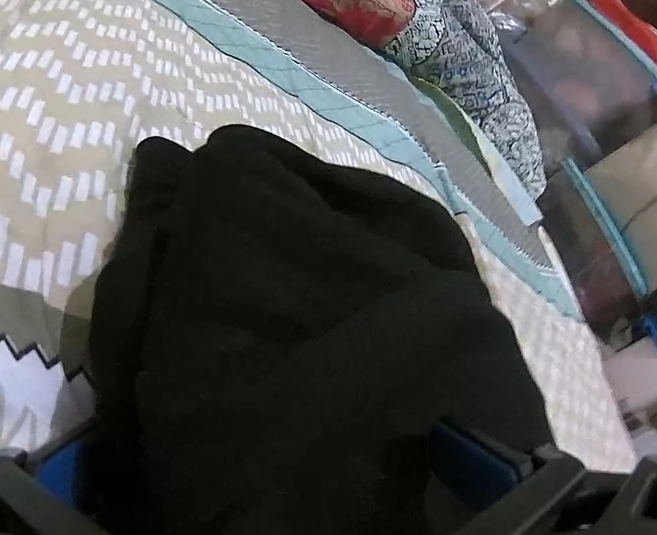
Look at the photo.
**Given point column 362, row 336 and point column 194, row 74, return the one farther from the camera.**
point column 194, row 74

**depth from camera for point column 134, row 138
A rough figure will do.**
201 mm

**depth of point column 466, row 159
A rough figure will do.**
730 mm

